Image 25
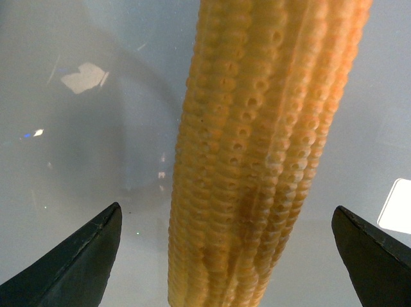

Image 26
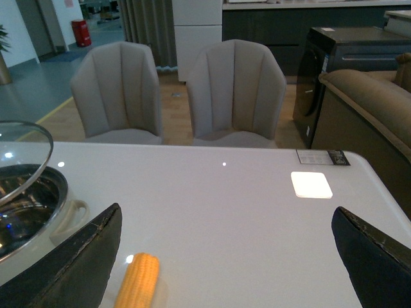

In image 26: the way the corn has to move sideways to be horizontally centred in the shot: right.
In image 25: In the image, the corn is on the right.
